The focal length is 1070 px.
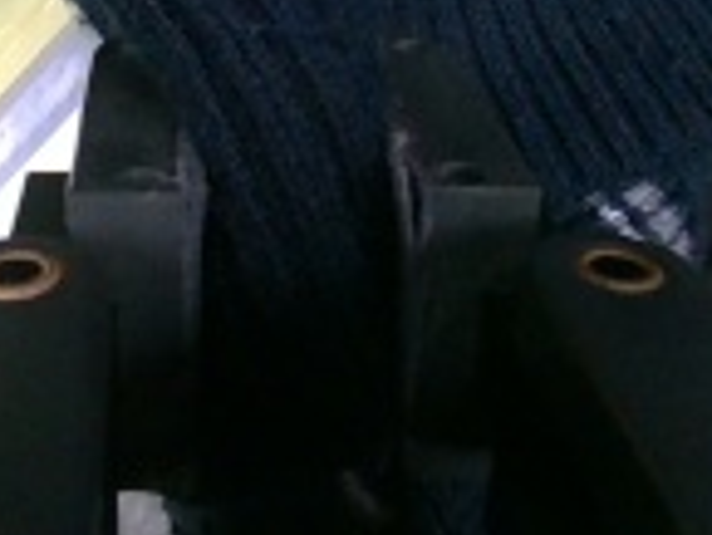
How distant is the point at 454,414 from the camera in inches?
3.67

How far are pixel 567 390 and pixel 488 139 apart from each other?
27 millimetres

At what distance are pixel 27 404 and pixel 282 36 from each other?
0.162ft

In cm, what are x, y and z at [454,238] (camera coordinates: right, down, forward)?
(0.7, -0.2, 8.6)

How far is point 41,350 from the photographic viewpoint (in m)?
0.070

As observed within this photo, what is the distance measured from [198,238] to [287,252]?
11 mm

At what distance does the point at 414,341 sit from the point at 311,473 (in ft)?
0.071

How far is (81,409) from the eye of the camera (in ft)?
0.213

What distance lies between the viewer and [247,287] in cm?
9.9

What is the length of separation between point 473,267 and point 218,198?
0.082 feet

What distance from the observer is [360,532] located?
10.6cm

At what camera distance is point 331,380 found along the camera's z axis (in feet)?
0.337

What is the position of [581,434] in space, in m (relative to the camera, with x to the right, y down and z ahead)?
(0.014, 0.011, 0.072)

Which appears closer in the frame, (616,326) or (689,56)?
(616,326)

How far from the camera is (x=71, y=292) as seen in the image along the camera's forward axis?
3.00 inches

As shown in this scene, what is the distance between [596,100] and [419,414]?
0.184ft

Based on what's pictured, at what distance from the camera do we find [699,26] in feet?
0.465

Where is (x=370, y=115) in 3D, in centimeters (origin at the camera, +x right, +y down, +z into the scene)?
(0.1, -1.5, 10.3)

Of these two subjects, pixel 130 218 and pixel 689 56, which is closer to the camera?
pixel 130 218

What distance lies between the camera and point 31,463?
6.0 centimetres
